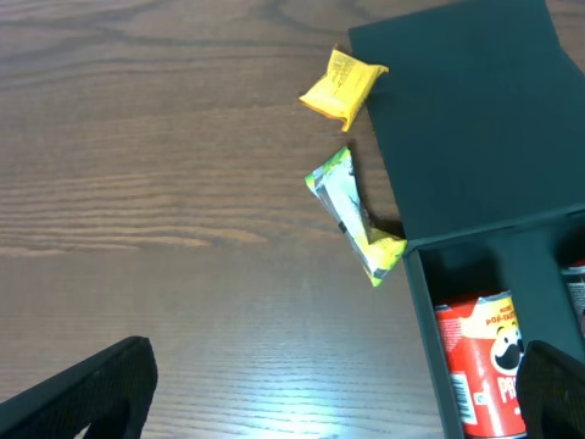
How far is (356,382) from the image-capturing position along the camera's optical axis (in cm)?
35.9

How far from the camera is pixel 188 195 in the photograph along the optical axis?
0.418 m

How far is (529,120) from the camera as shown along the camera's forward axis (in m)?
0.323

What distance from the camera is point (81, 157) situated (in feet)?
1.475

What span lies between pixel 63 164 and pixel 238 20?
245mm

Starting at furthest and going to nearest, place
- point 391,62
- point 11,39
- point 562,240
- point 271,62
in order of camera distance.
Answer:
1. point 11,39
2. point 271,62
3. point 391,62
4. point 562,240

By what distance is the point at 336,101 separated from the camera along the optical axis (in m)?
0.376

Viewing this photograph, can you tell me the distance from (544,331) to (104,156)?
47.0 centimetres

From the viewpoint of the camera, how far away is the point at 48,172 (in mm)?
454

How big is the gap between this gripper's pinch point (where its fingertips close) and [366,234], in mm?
255

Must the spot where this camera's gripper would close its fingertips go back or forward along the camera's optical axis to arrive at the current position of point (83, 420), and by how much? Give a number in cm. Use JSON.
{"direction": "back", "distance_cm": 2.0}

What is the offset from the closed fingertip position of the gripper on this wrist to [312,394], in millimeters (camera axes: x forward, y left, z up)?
(271, -10, -128)

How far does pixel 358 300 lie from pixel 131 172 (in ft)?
0.890

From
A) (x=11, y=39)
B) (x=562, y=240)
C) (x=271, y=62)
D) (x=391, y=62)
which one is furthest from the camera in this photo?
(x=11, y=39)

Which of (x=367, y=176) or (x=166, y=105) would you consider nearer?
(x=367, y=176)

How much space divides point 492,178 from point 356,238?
123mm

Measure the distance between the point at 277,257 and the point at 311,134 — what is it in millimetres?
128

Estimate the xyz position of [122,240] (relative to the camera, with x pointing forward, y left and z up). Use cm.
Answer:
(42.6, 17.3, -2.2)

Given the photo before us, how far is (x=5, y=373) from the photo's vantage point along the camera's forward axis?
430 millimetres

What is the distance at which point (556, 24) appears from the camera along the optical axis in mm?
367

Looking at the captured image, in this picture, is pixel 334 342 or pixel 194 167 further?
pixel 194 167

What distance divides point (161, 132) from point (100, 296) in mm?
180

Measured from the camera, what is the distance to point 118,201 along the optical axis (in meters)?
0.433

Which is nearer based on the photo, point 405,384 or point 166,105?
point 405,384

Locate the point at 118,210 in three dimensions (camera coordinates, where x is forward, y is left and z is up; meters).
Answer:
(0.431, 0.179, 0.010)

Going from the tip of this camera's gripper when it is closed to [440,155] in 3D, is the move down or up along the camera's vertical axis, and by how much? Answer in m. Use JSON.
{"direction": "up", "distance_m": 0.090}

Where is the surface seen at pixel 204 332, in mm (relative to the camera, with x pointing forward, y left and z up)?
(395, 85, -110)
